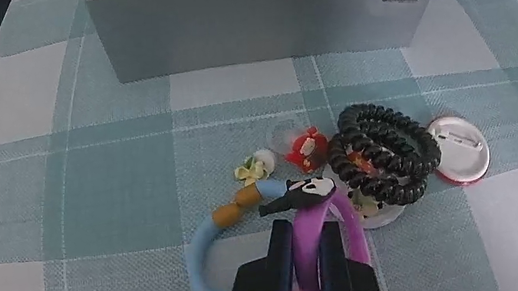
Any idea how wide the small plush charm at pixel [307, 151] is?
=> 0.7 inches
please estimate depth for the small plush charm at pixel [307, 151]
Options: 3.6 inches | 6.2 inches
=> 6.2 inches
